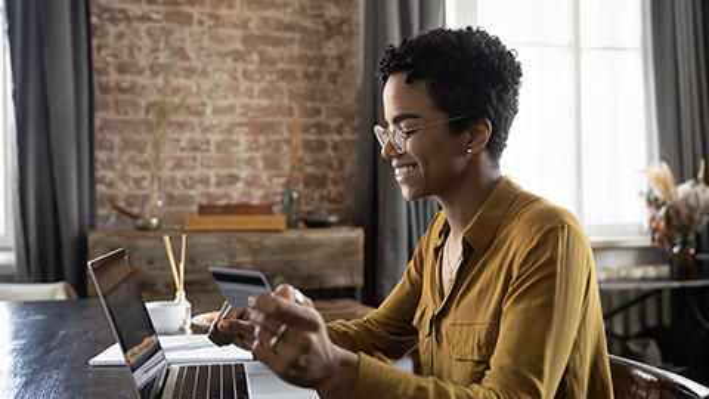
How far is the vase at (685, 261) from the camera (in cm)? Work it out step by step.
Edge pixels: (684, 241), (686, 280)
Actual size ~ 21.5 cm
Apparent size = sqrt((686 - 684)**2 + (280 - 241)**2) = 39 px
Focal length ~ 660 px
Distance = focal length * actual size / apparent size = 660 * 21.5 / 39 = 363.8 cm
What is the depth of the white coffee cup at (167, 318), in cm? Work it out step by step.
Edge pixels: (148, 314), (185, 314)
Actual size ~ 9.4 cm
Apparent size = 185 - 148 = 37 px
Distance = focal length * actual size / apparent size = 660 * 9.4 / 37 = 167.7 cm
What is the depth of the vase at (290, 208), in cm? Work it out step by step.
Edge pixels: (289, 182), (289, 228)
Actual size ~ 23.1 cm
Apparent size = 228 - 182 = 46 px
Distance = focal length * actual size / apparent size = 660 * 23.1 / 46 = 331.4 cm
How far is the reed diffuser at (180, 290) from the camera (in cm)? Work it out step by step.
Edge pixels: (182, 234), (189, 334)
Actual size ~ 26.8 cm
Apparent size = sqrt((189 - 182)**2 + (334 - 234)**2) = 100 px
Distance = focal length * actual size / apparent size = 660 * 26.8 / 100 = 176.9 cm
